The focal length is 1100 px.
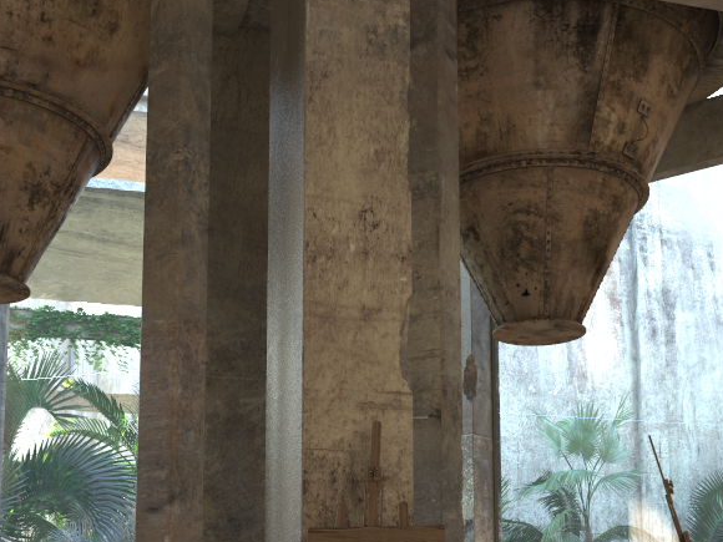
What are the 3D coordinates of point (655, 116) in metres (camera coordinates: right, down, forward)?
(2.49, -1.28, 9.64)

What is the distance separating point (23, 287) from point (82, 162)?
1.08 m

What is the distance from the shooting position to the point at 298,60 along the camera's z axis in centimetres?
669

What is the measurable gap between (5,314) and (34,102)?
30395 mm

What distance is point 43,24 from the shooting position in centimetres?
829

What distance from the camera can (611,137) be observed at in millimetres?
9387

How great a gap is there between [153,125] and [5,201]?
137 cm

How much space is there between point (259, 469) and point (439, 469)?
2.40 metres

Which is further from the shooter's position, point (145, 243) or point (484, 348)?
point (484, 348)

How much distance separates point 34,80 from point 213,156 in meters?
2.03

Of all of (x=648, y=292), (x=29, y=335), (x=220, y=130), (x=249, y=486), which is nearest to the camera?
(x=249, y=486)

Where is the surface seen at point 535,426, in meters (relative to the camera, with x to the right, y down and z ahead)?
(8.40, 7.44, 52.34)

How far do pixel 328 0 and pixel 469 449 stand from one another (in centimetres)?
640

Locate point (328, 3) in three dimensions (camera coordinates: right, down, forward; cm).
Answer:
(-19, -150, 666)

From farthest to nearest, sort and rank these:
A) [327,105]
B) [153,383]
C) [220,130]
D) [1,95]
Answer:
[220,130], [1,95], [153,383], [327,105]

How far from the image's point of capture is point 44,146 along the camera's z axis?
846cm

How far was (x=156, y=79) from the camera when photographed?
796 cm

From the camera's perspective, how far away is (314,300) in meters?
6.06

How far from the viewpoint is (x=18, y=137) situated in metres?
8.32

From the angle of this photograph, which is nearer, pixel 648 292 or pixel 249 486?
pixel 249 486

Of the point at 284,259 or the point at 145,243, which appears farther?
the point at 145,243

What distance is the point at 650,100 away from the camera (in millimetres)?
9540

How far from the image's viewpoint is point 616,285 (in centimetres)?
5570
